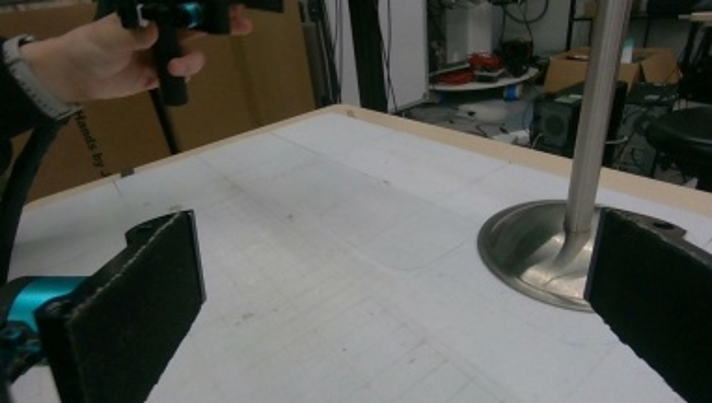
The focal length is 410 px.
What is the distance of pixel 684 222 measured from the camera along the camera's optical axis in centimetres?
33.3

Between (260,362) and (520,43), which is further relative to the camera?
(520,43)

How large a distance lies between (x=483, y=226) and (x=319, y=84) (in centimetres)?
201.9

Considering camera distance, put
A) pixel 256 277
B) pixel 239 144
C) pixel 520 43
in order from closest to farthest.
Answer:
pixel 256 277
pixel 239 144
pixel 520 43

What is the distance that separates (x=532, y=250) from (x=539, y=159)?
202 mm

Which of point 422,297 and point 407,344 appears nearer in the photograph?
point 407,344

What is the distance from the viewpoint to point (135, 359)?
64 millimetres

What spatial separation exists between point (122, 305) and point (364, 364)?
206 millimetres

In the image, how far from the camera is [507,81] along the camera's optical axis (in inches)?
119.24

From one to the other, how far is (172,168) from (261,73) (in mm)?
1563

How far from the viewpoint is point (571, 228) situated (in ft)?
1.026

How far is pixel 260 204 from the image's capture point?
46.6 cm

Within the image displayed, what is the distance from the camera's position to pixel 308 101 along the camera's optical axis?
224.8 cm

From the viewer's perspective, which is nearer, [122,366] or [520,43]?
[122,366]

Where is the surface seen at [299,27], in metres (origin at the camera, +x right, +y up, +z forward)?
(-0.295, 0.902, 2.104)

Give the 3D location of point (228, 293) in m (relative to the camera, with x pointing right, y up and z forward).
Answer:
(-0.104, -0.075, 0.326)

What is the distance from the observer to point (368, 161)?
0.540 metres

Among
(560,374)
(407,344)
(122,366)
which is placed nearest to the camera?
(122,366)

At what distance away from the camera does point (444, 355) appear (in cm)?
24.5

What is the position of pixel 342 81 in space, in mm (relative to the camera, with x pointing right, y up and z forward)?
(-69, 587, 1989)

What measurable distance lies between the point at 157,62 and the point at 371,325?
0.289 metres

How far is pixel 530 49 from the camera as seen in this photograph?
3.233 meters

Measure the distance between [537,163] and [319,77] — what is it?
6.269ft
